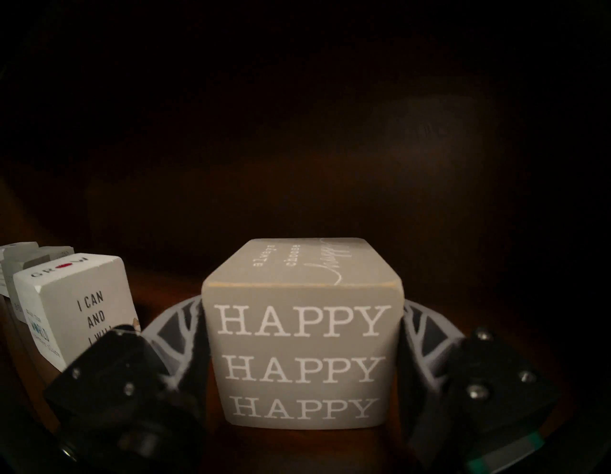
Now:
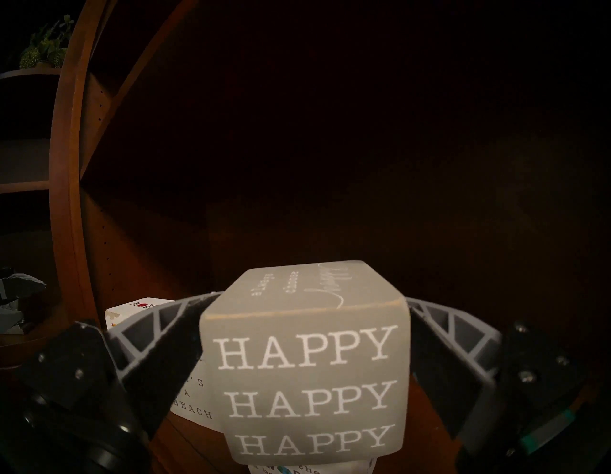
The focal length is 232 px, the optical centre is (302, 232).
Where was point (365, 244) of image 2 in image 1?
[200, 188]
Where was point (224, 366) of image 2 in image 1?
moved
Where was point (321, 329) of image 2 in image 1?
moved
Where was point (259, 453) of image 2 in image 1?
moved
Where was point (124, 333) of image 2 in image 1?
on the gripper
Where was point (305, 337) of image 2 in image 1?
moved
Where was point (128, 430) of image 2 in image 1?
on the gripper
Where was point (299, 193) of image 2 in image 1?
[150, 143]
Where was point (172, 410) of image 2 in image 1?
[16, 317]
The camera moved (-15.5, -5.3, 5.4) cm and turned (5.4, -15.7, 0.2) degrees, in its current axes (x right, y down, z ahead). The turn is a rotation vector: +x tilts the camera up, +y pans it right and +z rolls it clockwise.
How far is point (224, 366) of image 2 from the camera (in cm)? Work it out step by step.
Same point in image 1: it moved, so can't triangulate
Depth ≈ 7.4 cm
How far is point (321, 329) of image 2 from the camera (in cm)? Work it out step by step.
Same point in image 1: it moved, so can't triangulate
Depth ≈ 7.3 cm
